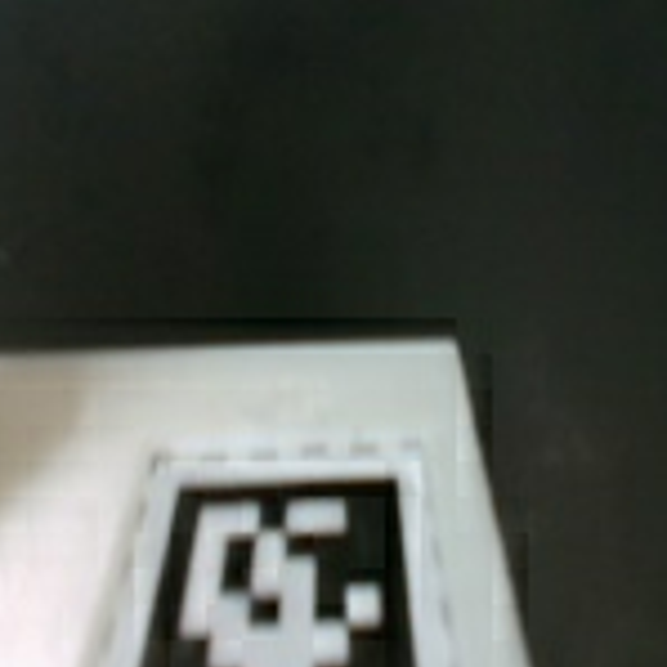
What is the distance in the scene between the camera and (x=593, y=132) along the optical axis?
125mm

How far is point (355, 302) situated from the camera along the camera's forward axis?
0.132 metres

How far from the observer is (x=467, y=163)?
126 millimetres

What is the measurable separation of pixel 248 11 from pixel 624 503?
0.091 meters

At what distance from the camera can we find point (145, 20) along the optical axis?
0.396ft

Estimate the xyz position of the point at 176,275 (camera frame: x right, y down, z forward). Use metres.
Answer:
(-0.029, -0.006, 0.131)

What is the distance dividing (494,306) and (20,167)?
0.284 ft

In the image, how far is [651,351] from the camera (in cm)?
13.4

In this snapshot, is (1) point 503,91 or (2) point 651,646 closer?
(1) point 503,91

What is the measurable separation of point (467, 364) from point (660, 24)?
0.047 meters

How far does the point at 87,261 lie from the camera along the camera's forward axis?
0.427 feet

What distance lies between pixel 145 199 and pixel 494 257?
0.209 ft

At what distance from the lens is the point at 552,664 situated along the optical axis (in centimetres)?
15.0

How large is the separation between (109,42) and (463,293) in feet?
0.221

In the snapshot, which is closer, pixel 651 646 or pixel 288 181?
pixel 288 181

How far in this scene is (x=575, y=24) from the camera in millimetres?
121

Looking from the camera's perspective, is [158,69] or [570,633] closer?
[158,69]

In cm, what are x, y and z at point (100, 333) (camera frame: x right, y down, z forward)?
(-4.3, 0.0, 13.4)

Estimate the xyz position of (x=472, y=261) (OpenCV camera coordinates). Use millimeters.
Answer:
(26, -7, 130)

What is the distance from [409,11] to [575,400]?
54 millimetres

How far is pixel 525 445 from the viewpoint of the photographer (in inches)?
5.46
